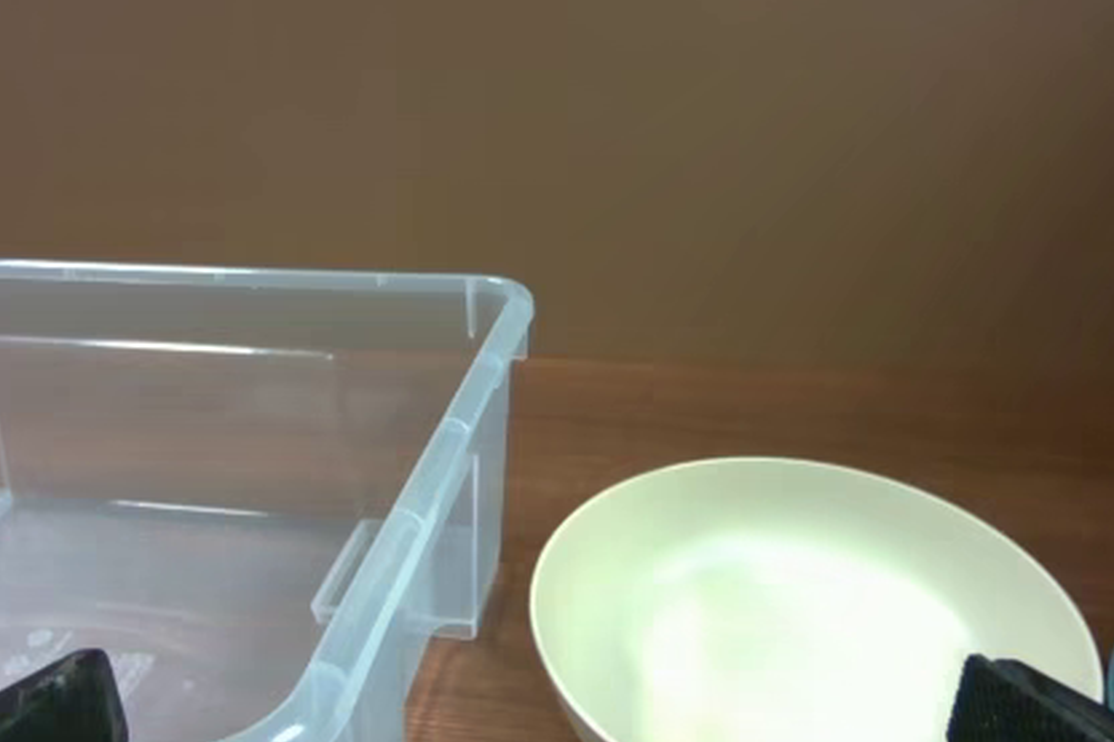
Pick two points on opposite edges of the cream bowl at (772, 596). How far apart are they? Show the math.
Physical span ≈ 19.0 cm
Opposite edges: (553, 682), (1079, 616)
Apparent span = sqrt((1079 - 553)^2 + (682 - 616)^2) = 530 px
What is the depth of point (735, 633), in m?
0.373
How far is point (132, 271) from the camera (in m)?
0.414
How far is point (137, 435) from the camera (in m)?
0.446
